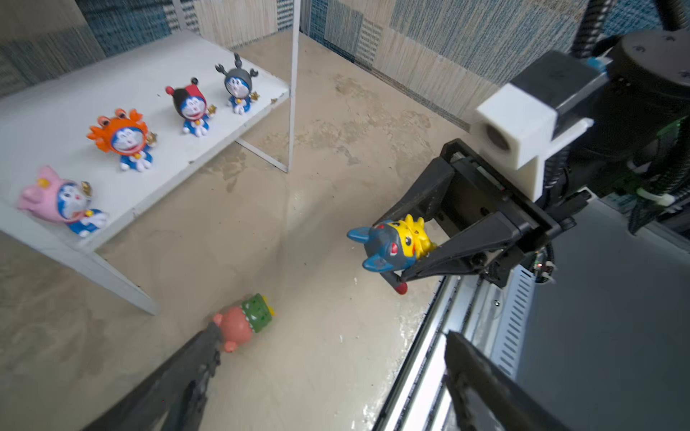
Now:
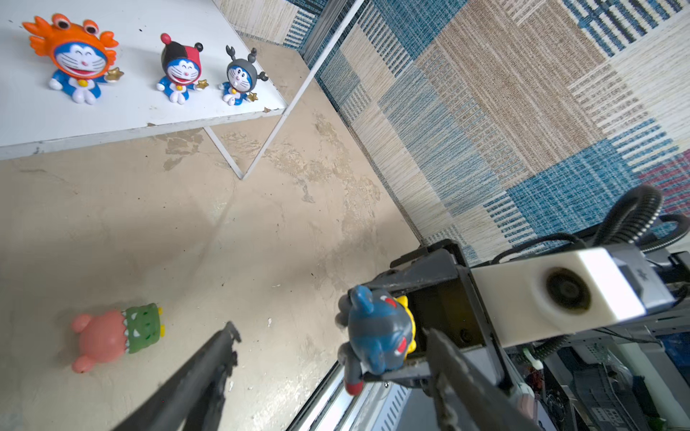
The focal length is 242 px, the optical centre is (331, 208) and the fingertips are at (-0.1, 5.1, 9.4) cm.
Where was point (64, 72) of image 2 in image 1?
[124, 155]
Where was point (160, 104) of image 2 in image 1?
[192, 142]
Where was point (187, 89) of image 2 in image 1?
[204, 120]
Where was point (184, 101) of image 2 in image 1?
[207, 131]
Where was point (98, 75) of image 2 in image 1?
[143, 145]
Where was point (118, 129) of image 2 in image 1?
[172, 176]
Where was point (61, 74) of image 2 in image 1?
[124, 157]
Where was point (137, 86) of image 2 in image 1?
[171, 138]
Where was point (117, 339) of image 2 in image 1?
[243, 324]
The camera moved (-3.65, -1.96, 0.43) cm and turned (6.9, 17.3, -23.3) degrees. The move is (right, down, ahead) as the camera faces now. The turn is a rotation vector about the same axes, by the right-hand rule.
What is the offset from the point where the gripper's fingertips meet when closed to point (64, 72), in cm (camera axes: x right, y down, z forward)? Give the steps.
Same point in image 1: (124, 155)
Lens distortion: small
Without the rotation = (124, 155) rotated by (-6.9, -17.3, 23.3) degrees = (19, 51)
Shift in x = 19 - 64 = -45 px
Pixels from centre = 19 - 331 = -312 px
Depth = (focal length × move right - pixels from centre × move ahead) / shift = (242 × (-3.65) - (-312) × 0.43) / (-45) = (-883.3 - (-134.16)) / (-45) = -749.14 / (-45) = 16.6 cm
Right of the camera ≈ -18.4 cm
Down from the camera ≈ -8.7 cm
From the fingertips = (right, down, depth) - fingertips = (-18.4, -8.7, 16.6) - (-0.1, 5.1, 9.4) = (-18.3, -13.8, 7.2) cm
Between the fingers? no
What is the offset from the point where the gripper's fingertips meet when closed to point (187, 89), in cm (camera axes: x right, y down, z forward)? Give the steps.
Same point in image 1: (204, 120)
Lens distortion: small, but non-square pixels can throw off triangulation
Depth by eye ≈ 23.4 cm
Right of the camera ≈ -13.8 cm
Down from the camera ≈ -10.7 cm
From the fingertips = (right, down, depth) - fingertips = (-13.8, -10.7, 23.4) - (-0.1, 5.1, 9.4) = (-13.7, -15.8, 14.0) cm
Between the fingers? no
